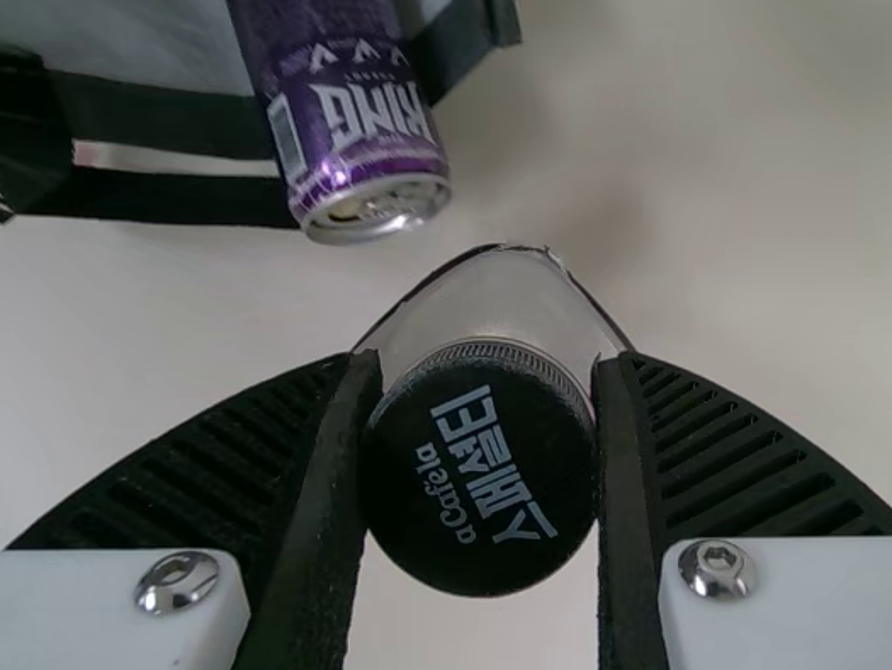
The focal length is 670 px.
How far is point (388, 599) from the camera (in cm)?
30.3
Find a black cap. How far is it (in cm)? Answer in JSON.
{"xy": [478, 466], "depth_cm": 10.1}
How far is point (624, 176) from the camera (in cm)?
32.5
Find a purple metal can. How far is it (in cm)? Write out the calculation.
Location: (366, 172)
Edges: (255, 90), (401, 44)
Span in pixels = sqrt((401 - 255)^2 + (90 - 44)^2) = 153 px
Real span ≈ 5.0 cm
Depth = focal length * real span / span in pixels = 670 * 5.0 / 153 = 21.9 cm
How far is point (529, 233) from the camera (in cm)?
32.0
